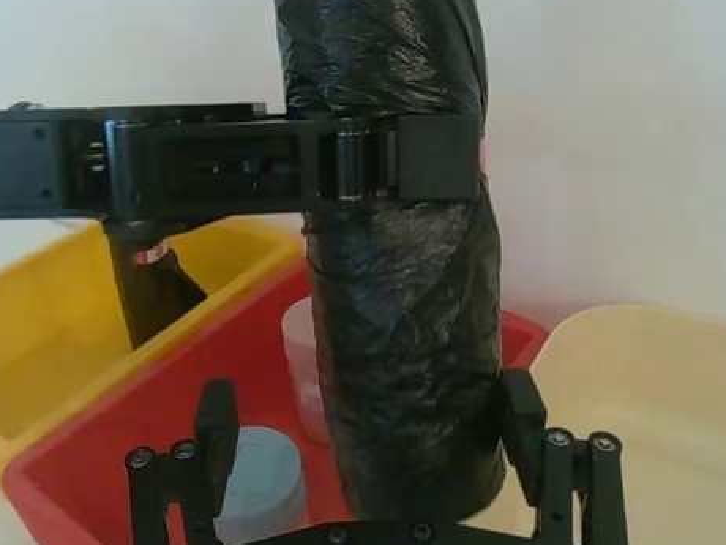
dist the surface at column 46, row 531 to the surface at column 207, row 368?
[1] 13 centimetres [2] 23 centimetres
1

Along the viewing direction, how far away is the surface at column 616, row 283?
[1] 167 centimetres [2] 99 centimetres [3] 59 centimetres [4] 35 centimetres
4

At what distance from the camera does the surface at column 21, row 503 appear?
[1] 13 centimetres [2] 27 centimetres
2

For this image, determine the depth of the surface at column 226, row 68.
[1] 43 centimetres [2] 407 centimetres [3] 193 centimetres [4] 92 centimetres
1

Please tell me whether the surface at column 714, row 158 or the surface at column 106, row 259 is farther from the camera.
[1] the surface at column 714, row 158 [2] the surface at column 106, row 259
2

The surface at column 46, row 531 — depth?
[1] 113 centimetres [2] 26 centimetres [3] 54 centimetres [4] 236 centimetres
2

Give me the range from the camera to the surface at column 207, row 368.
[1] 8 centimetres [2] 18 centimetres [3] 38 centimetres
3

